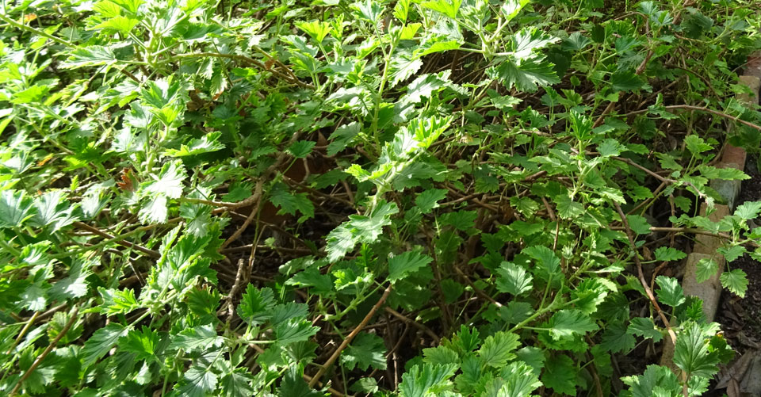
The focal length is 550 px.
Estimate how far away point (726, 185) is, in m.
2.373
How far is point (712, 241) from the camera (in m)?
2.201
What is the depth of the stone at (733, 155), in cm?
253.5
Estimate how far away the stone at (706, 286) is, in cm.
201.0
